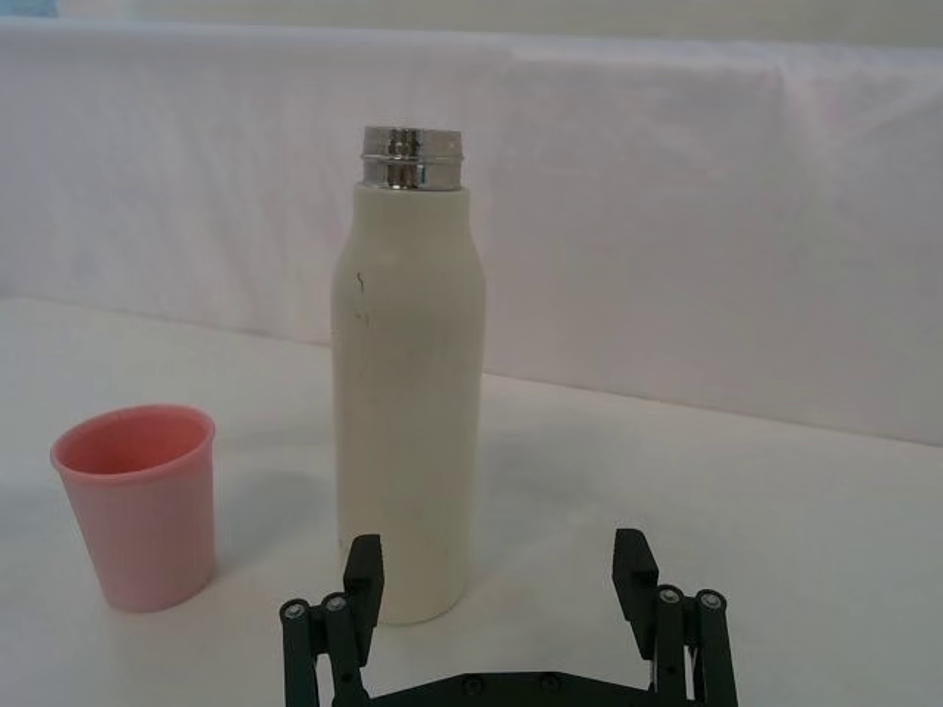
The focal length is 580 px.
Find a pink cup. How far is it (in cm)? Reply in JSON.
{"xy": [139, 505], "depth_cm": 25.0}
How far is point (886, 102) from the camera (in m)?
0.408
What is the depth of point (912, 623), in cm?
29.8
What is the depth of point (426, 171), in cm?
21.4
